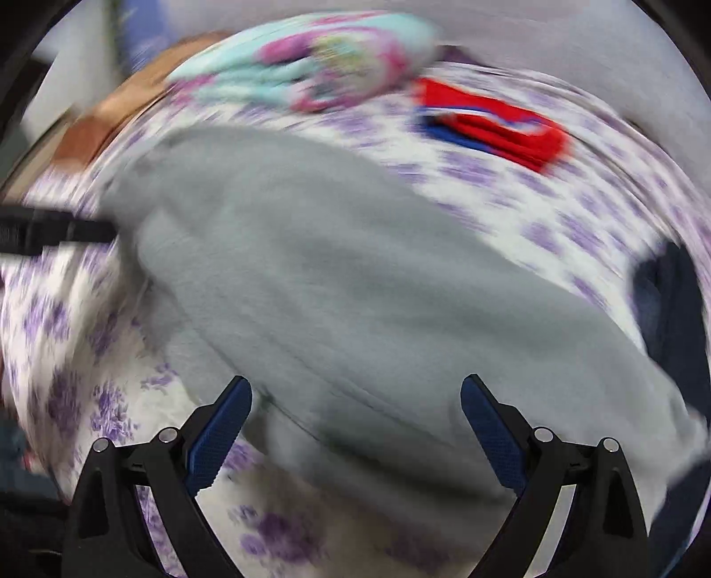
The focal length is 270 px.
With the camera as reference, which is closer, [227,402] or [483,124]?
[227,402]

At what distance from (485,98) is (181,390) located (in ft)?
1.760

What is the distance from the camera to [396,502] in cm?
11.5

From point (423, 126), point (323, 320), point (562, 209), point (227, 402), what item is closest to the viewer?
point (227, 402)

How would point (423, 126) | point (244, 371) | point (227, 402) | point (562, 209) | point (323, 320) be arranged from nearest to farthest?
1. point (227, 402)
2. point (244, 371)
3. point (323, 320)
4. point (562, 209)
5. point (423, 126)

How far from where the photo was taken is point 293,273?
0.183m

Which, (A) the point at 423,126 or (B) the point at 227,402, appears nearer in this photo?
(B) the point at 227,402

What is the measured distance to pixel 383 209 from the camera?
0.194m

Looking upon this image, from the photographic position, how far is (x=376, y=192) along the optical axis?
0.651 feet

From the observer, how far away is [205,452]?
0.220 ft

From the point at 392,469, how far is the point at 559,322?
14.5 cm

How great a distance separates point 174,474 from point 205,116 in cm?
45.9

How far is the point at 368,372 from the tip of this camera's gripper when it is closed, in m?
0.021

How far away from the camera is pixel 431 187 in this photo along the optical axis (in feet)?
0.786

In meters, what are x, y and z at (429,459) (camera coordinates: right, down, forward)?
(0.037, 0.079, 0.119)

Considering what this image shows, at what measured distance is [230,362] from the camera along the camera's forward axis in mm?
135

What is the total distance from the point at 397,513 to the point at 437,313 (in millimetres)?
121

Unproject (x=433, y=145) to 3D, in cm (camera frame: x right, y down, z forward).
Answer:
(9.0, -18.5, 27.3)

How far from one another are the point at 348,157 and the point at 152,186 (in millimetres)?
192

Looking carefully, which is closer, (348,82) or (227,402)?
(227,402)

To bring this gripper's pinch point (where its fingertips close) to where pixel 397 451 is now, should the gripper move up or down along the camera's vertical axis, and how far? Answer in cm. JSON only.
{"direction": "down", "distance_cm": 3.8}

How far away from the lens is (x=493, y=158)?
27.2 cm

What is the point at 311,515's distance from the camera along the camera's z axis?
0.124m

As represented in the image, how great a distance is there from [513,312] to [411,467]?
0.113 metres

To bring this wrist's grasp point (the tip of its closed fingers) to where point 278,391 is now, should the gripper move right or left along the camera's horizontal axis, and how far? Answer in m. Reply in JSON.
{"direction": "left", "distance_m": 0.041}

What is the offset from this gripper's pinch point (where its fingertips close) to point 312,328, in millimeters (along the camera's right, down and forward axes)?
(-27, -22, 28)

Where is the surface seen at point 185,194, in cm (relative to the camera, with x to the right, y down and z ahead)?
(-15.2, -9.7, 19.6)
